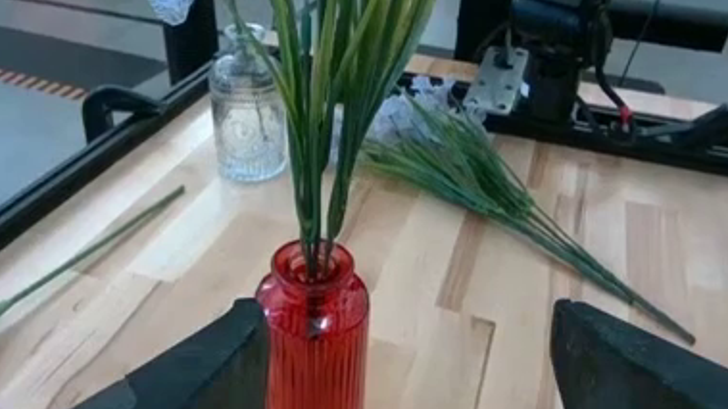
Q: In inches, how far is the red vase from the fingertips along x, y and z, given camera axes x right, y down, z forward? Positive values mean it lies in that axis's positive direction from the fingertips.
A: [-1.1, 0.7, 5.8]
